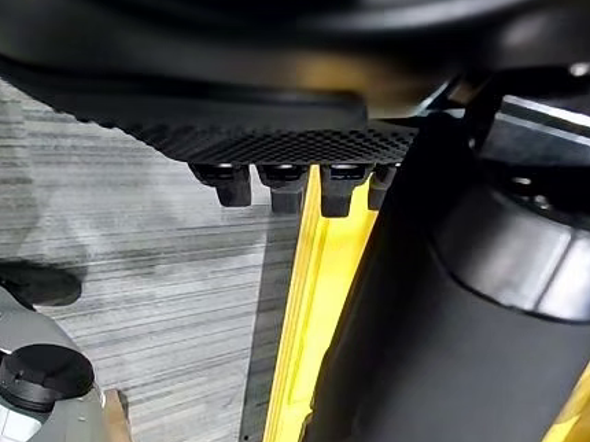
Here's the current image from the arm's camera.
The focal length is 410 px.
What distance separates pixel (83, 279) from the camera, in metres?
It's roughly 0.680 m from the lens.
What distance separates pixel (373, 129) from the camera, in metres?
It's roughly 0.080 m from the lens.
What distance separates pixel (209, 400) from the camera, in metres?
It's roughly 0.907 m from the lens.
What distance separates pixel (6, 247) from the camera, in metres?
It's roughly 0.615 m from the lens.
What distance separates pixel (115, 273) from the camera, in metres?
It's roughly 0.702 m from the lens.
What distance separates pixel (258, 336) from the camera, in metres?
It's roughly 0.899 m from the lens.
